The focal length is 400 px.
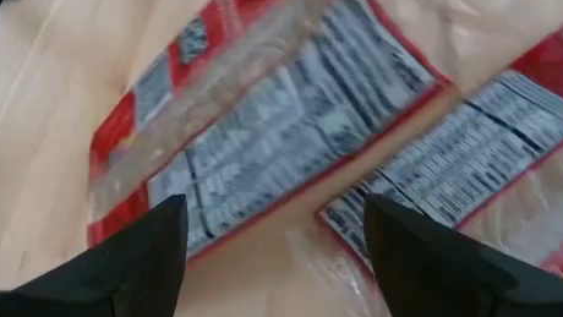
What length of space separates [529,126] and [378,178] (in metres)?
0.061

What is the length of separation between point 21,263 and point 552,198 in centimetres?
23.7

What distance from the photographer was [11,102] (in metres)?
0.242

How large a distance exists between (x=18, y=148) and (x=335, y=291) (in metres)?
0.197

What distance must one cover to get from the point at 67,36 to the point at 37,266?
16.0cm

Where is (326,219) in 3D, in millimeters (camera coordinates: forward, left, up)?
(176, -19, -26)

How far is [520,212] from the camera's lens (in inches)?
6.21

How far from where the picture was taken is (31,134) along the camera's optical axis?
8.92 inches

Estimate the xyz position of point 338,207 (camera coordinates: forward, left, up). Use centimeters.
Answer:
(17.5, -2.4, -2.1)

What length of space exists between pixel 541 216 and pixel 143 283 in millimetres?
149

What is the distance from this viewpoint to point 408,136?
7.19 inches

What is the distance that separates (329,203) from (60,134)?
6.36 inches

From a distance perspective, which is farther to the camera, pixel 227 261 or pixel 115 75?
pixel 115 75

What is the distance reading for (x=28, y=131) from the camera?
22.8 cm

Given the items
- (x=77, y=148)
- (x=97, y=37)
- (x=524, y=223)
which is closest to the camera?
(x=524, y=223)

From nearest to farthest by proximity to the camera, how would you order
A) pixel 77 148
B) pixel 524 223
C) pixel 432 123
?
1. pixel 524 223
2. pixel 432 123
3. pixel 77 148

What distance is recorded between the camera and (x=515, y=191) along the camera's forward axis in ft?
0.523

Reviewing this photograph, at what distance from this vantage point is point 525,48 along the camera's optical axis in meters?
0.197

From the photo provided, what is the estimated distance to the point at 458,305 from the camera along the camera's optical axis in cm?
7.3

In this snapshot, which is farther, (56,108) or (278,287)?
(56,108)

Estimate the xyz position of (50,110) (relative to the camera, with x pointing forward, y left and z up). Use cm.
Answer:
(23.2, 14.3, 2.9)

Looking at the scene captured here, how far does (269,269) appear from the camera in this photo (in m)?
0.171

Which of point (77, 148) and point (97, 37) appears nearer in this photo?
point (77, 148)
